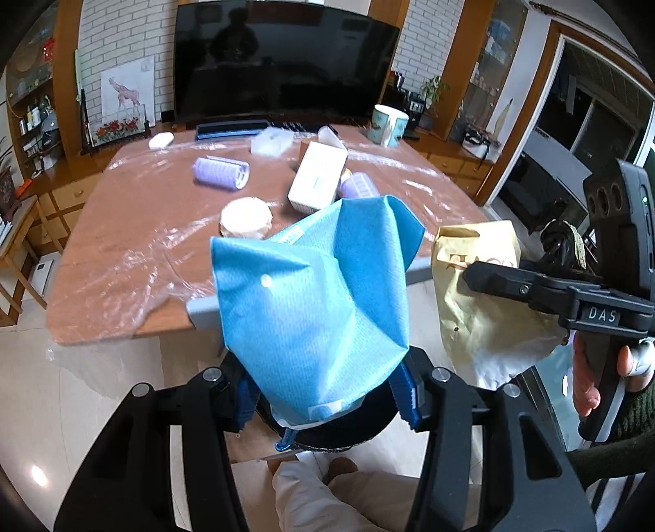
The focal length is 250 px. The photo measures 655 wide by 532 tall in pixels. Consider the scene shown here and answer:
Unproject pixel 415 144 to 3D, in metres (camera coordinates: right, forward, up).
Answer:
(0.646, 1.563, 0.879)

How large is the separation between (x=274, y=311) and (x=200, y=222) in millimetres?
249

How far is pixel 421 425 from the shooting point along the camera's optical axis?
6.2 cm

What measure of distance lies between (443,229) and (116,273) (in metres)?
0.308

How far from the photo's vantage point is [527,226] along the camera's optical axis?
2.217 metres

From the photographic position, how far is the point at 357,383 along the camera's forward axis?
0.224ft

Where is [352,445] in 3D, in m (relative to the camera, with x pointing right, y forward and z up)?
(0.034, 0.255, -0.221)

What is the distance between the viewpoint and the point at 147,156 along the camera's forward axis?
34.6 centimetres

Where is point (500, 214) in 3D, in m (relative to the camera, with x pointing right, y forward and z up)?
(1.937, 2.249, 0.586)

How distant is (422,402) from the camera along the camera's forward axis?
0.220 ft

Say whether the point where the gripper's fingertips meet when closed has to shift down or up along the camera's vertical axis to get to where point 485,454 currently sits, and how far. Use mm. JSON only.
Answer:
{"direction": "down", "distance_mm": 22}

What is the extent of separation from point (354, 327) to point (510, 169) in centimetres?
278.4

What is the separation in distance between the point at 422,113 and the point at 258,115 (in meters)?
1.143

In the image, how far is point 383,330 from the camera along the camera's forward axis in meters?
0.078

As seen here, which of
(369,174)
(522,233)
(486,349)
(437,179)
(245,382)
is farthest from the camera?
(522,233)

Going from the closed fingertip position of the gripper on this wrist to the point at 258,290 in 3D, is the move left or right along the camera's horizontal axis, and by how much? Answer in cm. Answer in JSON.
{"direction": "left", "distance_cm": 1.7}

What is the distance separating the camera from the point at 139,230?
240 millimetres

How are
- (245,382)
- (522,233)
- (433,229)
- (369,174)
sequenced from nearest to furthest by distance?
(245,382)
(433,229)
(369,174)
(522,233)

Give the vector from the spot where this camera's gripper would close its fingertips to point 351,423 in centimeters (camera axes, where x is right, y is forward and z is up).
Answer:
(3.4, 14.8, -16.6)

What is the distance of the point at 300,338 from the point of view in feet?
0.213

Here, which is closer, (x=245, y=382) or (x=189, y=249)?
(x=245, y=382)

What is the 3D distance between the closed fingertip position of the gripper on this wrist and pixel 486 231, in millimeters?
127

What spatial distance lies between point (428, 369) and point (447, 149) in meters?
2.151

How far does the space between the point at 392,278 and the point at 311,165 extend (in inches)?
8.90

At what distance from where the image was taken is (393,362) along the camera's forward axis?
74mm

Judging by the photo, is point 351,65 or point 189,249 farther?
point 351,65

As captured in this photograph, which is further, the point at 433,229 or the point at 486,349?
the point at 433,229
